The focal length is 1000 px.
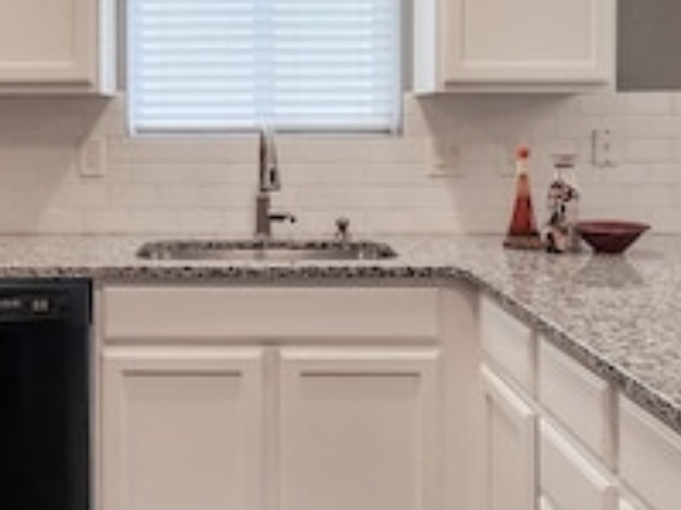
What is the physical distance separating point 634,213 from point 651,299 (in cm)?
133

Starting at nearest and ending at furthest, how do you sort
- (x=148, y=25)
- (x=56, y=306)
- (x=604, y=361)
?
(x=604, y=361), (x=56, y=306), (x=148, y=25)

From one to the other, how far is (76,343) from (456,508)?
3.48ft

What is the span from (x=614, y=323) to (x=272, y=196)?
1.51 meters

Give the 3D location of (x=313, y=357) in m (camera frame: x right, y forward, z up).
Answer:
(-0.09, 2.63, -0.26)

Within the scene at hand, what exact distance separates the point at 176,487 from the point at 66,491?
281 millimetres

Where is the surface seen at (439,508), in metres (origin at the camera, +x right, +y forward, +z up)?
(0.23, 2.70, -0.64)

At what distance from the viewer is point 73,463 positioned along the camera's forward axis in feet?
8.39

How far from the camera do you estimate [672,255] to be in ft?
9.55

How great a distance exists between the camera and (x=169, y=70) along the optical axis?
3237 millimetres

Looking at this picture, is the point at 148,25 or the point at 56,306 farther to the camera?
the point at 148,25

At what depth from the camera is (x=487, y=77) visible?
3001 mm

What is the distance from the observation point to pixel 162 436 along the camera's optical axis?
8.57 ft

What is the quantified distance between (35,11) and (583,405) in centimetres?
187

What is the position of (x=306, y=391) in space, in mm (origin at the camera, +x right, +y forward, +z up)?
(-104, 2640, -347)

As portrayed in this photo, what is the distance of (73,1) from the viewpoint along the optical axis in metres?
2.80

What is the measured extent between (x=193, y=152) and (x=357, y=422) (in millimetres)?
1056

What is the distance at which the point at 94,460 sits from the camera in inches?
102

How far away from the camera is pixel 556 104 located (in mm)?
3342

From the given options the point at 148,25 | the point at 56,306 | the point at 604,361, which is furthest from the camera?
the point at 148,25

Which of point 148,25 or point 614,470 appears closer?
point 614,470

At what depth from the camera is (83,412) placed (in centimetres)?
255
